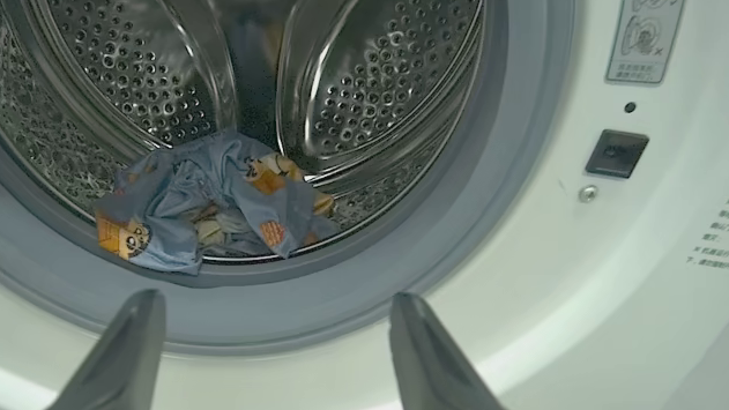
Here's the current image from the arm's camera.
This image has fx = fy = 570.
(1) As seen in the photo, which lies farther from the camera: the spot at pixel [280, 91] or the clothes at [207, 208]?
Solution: the spot at pixel [280, 91]
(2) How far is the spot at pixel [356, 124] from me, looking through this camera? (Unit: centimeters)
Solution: 64.7cm
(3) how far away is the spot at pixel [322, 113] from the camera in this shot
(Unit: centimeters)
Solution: 63.8cm
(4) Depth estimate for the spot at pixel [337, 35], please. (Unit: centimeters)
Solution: 59.7cm
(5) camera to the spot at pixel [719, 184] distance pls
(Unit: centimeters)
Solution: 27.4cm
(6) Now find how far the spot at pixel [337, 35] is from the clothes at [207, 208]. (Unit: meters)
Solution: 0.274m
